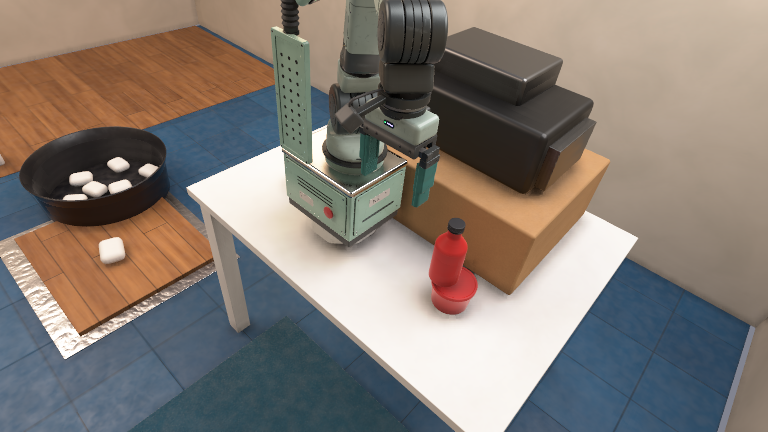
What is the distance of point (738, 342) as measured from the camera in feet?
6.68

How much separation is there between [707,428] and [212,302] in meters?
2.07

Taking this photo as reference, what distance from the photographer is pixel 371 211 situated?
1.13m

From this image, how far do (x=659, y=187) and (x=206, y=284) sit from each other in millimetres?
2167

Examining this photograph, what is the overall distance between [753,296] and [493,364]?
1.78 meters

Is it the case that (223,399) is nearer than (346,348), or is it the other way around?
(223,399)

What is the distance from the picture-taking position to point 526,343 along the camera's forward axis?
3.505 ft

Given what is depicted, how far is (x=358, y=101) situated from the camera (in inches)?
38.66

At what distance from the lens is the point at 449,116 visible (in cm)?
117.0

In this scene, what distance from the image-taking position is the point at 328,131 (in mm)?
1063

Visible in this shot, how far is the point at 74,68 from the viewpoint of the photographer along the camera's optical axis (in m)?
3.44

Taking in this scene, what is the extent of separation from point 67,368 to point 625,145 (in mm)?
2567

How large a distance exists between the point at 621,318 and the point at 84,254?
8.254ft

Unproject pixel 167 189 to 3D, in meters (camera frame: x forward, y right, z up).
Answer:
(2.451, -1.194, 0.146)

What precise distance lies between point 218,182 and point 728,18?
1944mm

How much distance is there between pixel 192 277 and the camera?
2.04 m

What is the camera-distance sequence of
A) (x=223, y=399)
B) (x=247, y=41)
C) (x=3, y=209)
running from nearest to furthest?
(x=223, y=399)
(x=3, y=209)
(x=247, y=41)

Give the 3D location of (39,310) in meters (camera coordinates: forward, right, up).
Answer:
(1.848, -1.432, -0.393)

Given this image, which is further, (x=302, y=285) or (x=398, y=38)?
(x=302, y=285)

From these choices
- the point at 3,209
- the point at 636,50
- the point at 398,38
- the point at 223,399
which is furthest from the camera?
the point at 3,209

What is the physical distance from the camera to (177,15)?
4.14 metres

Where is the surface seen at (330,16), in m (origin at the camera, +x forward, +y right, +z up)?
(3.074, -0.370, 1.379)

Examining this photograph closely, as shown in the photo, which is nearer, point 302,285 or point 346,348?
point 302,285
